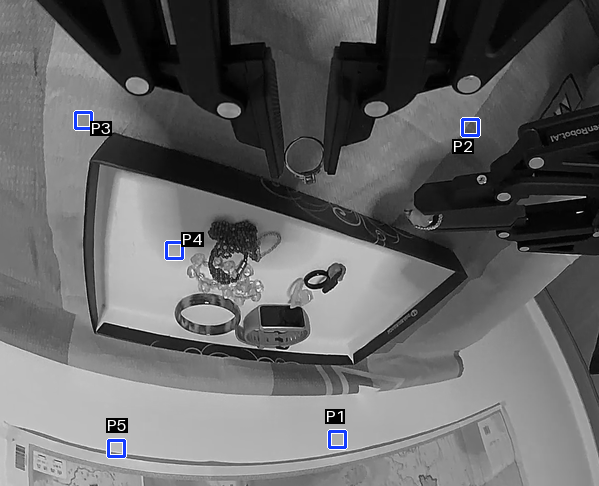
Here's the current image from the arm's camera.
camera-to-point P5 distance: 8.7 inches
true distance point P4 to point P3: 4.5 inches
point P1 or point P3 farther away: point P1
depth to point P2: 6.7 inches
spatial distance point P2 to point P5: 17.2 inches
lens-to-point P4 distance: 8.3 inches
